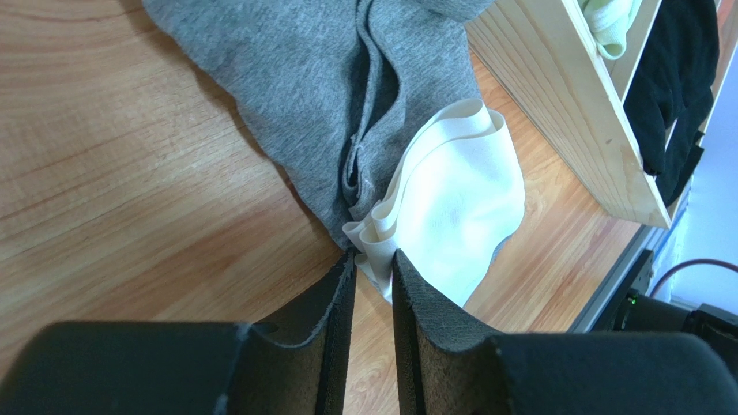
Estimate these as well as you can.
Suppose two copies of the pale green garment @ (611, 22) slid sideways at the same speed in opposite directions. Which way, left or right, is the one that exits the photo last going? left
Between the pale green garment @ (611, 22) and the image centre, which has the smaller pixel x-coordinate, the centre or the object? the centre
